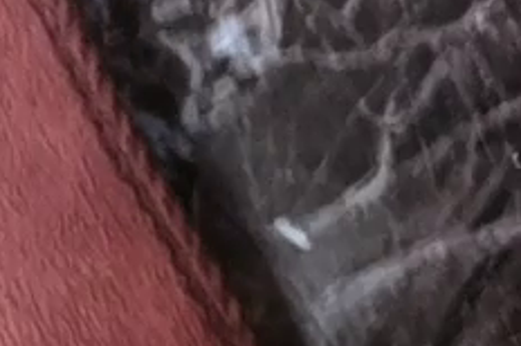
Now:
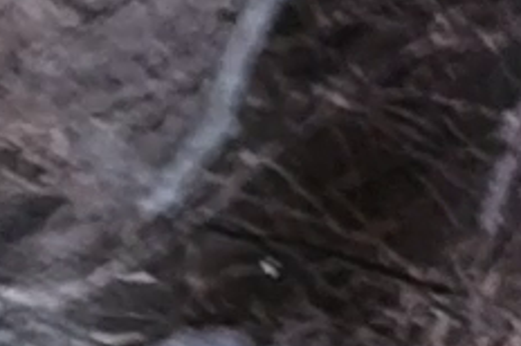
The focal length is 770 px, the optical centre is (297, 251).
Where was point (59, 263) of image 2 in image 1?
out of view
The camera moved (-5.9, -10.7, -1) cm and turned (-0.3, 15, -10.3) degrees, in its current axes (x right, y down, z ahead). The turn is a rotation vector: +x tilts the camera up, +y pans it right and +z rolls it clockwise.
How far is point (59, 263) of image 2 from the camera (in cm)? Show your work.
In image 1: out of view, so can't triangulate
Estimated depth ≈ 9.7 cm
